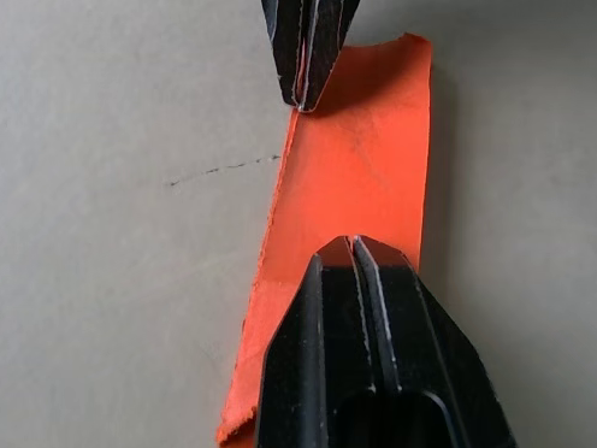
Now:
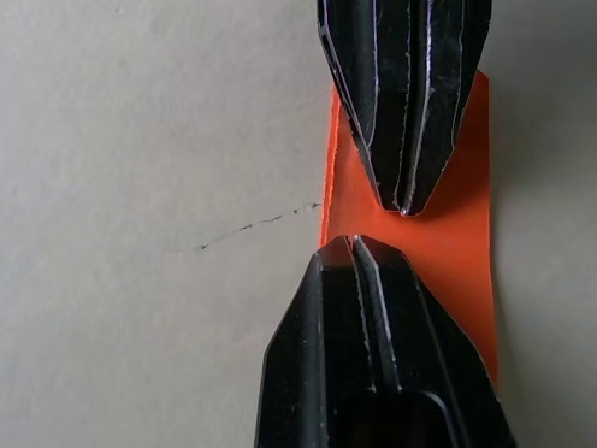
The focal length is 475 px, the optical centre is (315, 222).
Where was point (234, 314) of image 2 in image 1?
[193, 242]
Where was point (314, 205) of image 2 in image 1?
[274, 157]
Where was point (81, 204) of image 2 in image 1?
[66, 137]
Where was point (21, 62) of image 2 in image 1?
[21, 9]
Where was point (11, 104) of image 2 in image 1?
[9, 45]
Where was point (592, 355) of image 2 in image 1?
[497, 301]
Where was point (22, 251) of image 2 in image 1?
[7, 173]
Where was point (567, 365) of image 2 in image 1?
[475, 307]
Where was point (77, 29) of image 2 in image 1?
out of view
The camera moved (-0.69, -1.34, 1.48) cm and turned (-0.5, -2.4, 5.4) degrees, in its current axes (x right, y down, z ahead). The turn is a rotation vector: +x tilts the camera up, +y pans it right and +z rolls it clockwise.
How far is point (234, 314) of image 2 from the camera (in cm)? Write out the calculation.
In image 1: (193, 242)
Lens distortion: small
Corrected for the turn = (193, 242) rotated by (0.5, 2.4, -5.4) degrees = (216, 248)
Shift in y = 248 - 314 = -66 px
Pixels from centre = 248 - 222 = 26 px
Depth = (focal length · move down - pixels from centre · move ahead) / shift = (475 · (-1.34) - 26 · 1.48) / (-66) = (-636.5 - 38.48) / (-66) = -674.98 / (-66) = 10.2 cm
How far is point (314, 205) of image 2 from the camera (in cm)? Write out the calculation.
In image 1: (274, 157)
Lens distortion: small
Corrected for the turn = (274, 157) rotated by (0.5, 2.4, -5.4) degrees = (288, 156)
Shift in y = 156 - 205 = -49 px
Pixels from centre = 156 - 222 = -66 px
Depth = (focal length · move down - pixels from centre · move ahead) / shift = (475 · (-1.34) - (-66) · 1.48) / (-49) = (-636.5 - (-97.68)) / (-49) = -538.82 / (-49) = 11.0 cm
